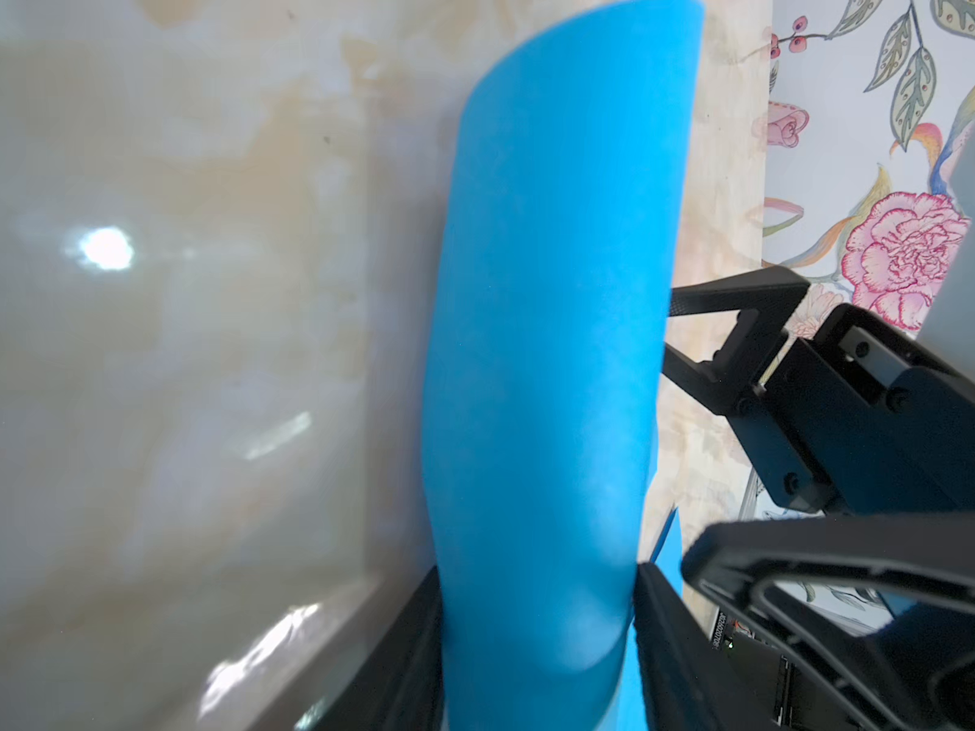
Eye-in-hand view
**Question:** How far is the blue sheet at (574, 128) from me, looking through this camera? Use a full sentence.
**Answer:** Along the camera's viewing axis, the blue sheet at (574, 128) is 65 millimetres out.

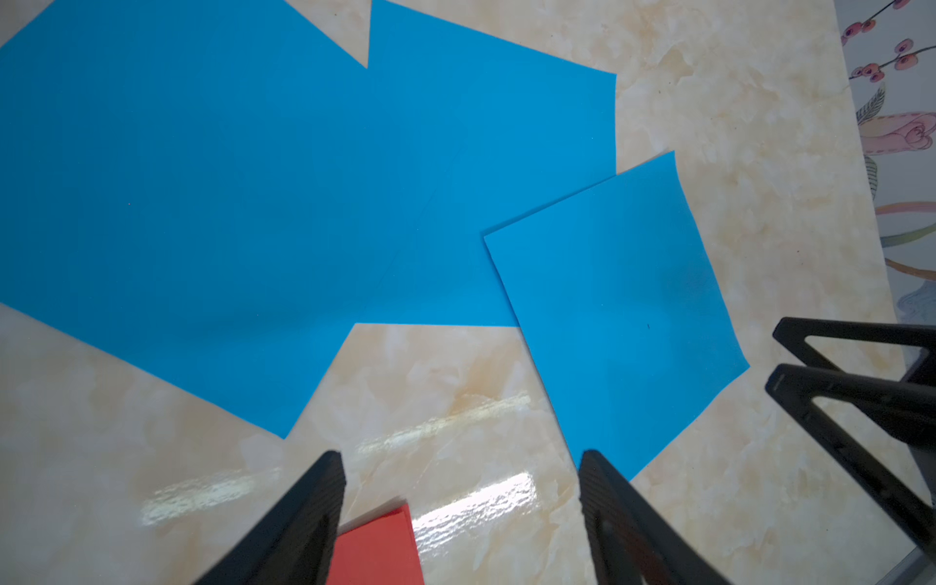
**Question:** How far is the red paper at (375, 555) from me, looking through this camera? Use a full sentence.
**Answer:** Along the camera's viewing axis, the red paper at (375, 555) is 178 millimetres out.

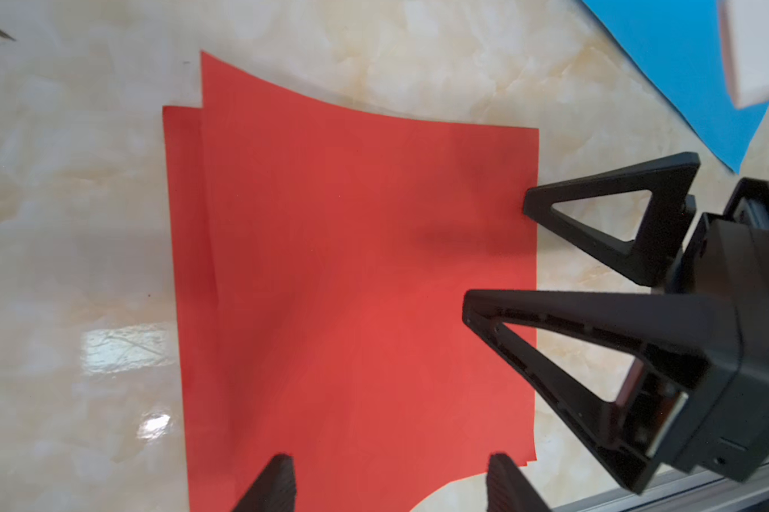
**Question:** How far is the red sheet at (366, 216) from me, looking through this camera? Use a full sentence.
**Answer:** Along the camera's viewing axis, the red sheet at (366, 216) is 193 millimetres out.

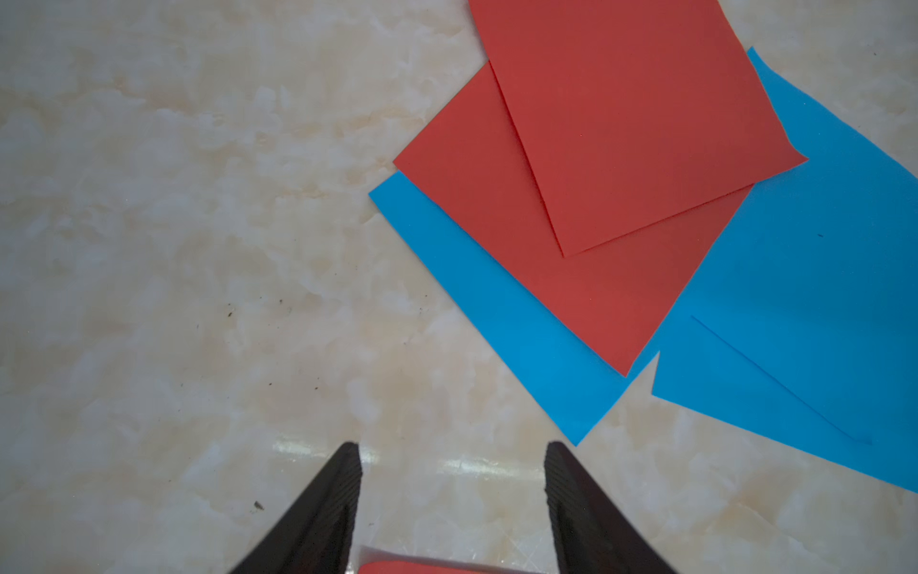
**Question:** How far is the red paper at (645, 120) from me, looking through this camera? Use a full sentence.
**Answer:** Along the camera's viewing axis, the red paper at (645, 120) is 226 millimetres out.

